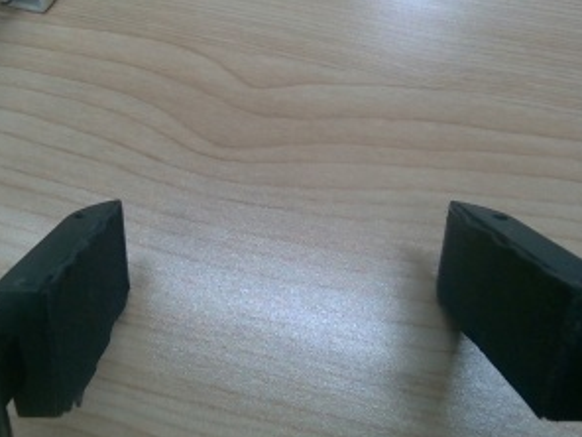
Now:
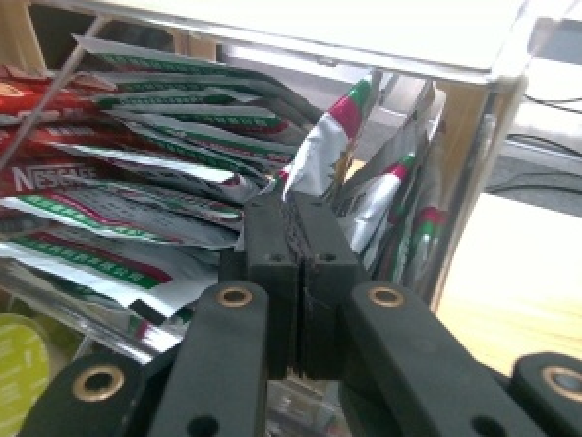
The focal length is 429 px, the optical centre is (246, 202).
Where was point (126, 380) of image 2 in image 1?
on the gripper
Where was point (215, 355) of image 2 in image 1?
on the gripper
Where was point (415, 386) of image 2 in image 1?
on the gripper
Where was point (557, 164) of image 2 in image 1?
out of view
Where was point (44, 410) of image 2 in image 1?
on the gripper
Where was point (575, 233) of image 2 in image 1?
out of view
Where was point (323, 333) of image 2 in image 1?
on the gripper
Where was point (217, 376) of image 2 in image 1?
on the gripper
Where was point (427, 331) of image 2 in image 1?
on the gripper
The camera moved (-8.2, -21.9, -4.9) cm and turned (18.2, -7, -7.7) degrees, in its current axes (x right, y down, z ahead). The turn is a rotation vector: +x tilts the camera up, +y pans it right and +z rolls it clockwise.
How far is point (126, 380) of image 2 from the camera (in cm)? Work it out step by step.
Match in image 1: it moves with the camera, so can't triangulate
Depth ≈ 5.5 cm
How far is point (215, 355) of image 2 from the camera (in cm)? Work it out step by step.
Match in image 1: it moves with the camera, so can't triangulate
Depth ≈ 5.8 cm
